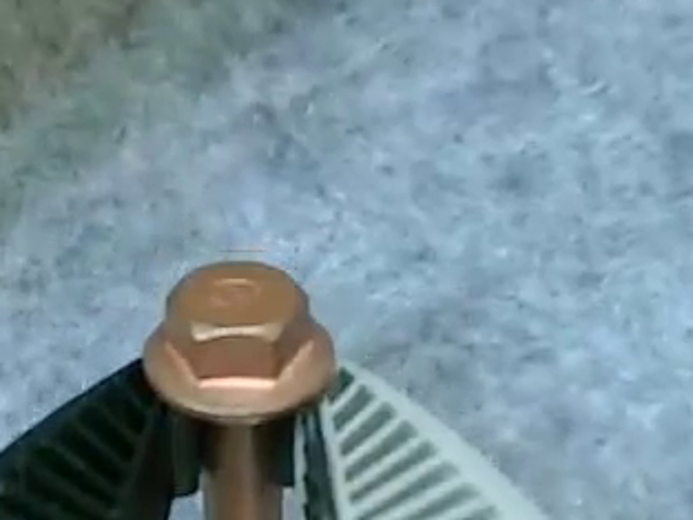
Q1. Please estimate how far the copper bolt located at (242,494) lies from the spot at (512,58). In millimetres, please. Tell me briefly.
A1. About 62 millimeters, straight-line.

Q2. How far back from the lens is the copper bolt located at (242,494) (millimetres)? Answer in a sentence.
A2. The copper bolt located at (242,494) sits about 114 millimeters away.

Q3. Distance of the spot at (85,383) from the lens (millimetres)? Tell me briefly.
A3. Approximately 135 millimeters.

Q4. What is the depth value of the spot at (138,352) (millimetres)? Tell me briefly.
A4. 134 millimeters.

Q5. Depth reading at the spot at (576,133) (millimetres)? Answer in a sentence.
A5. The camera is 127 millimeters from the spot at (576,133).

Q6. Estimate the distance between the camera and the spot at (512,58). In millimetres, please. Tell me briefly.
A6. 125 millimeters, roughly.

